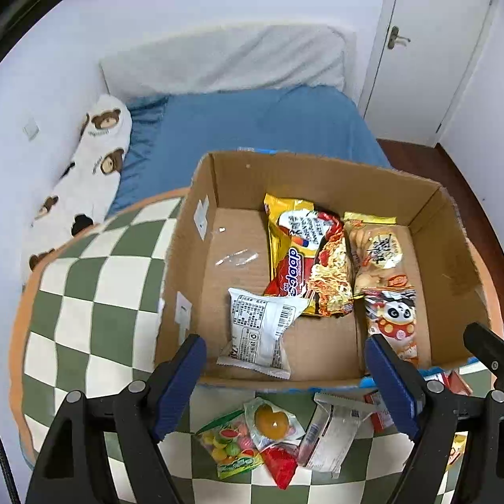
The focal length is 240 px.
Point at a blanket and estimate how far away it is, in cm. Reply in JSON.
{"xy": [80, 200], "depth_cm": 69.8}
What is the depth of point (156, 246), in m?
0.310
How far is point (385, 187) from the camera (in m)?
0.310
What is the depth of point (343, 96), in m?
1.196
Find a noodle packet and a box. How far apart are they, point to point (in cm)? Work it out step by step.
Noodle packet: pixel (308, 245), depth ≈ 29.3 cm
Box: pixel (222, 218), depth ≈ 34.6 cm
Difference in the image plane ≈ 12.8 cm
Depth difference = 34.6 - 29.3 = 5.3 cm
Distance = √(difference in the image plane² + depth difference²) = √(12.8² + 5.3²) = 13.9 cm
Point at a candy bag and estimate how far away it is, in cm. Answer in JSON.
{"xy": [226, 438], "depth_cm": 23.3}
